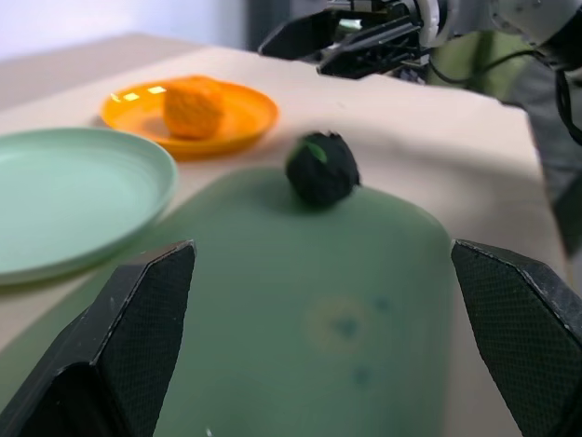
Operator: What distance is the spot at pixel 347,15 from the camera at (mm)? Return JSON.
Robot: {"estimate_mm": 307}
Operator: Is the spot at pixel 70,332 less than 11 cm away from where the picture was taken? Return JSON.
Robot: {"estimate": true}
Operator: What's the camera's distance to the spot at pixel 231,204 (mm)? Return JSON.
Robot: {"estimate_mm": 299}
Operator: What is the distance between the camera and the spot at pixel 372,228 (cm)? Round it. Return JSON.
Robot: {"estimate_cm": 28}
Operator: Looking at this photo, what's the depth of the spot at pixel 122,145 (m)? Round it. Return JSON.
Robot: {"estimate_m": 0.34}
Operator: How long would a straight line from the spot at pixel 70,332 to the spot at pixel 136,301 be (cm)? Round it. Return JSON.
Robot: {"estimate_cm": 1}
